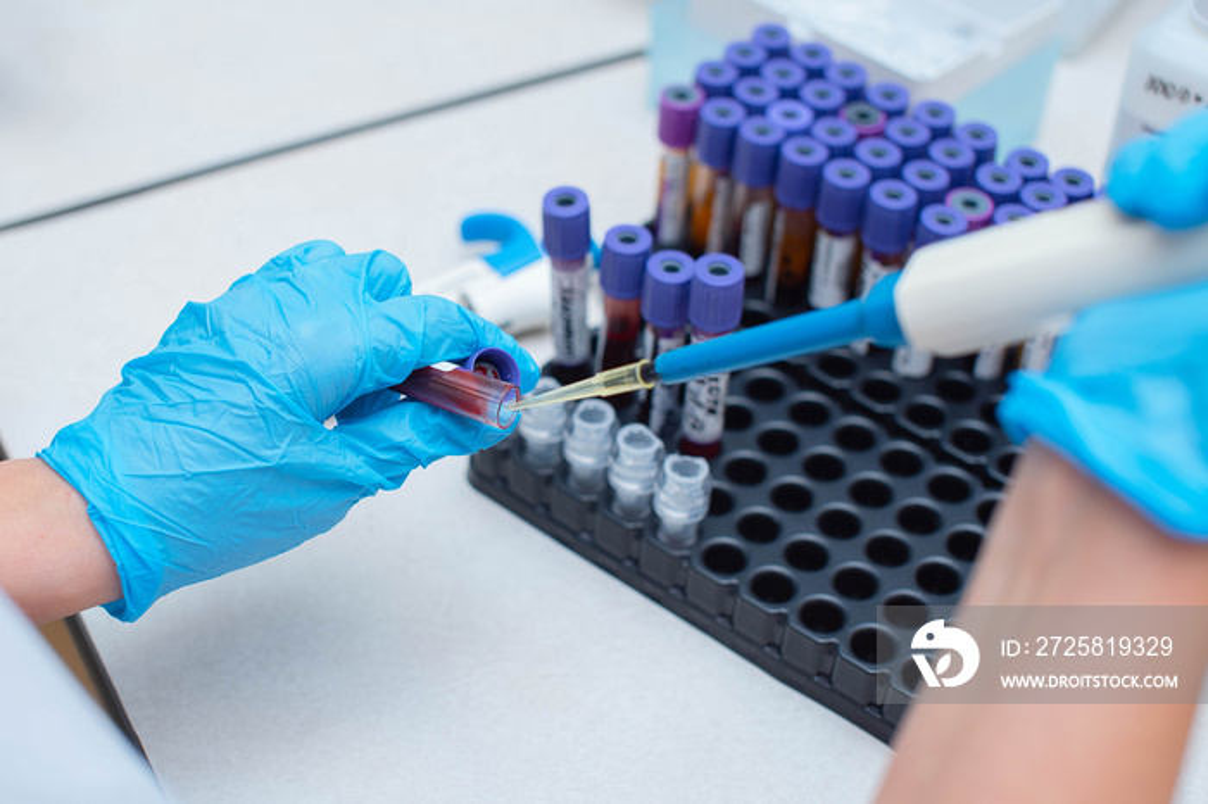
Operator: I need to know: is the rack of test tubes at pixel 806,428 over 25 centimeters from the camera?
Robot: Yes.
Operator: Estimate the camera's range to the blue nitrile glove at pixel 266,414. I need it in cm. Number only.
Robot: 43.2
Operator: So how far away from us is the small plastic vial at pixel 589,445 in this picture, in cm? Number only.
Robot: 48.7
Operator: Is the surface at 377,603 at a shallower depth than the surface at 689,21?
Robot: Yes.
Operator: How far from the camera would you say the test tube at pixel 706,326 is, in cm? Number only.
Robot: 47.7
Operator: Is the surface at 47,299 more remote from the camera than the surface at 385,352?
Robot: Yes.
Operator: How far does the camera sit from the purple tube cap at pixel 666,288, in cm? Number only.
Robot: 47.8
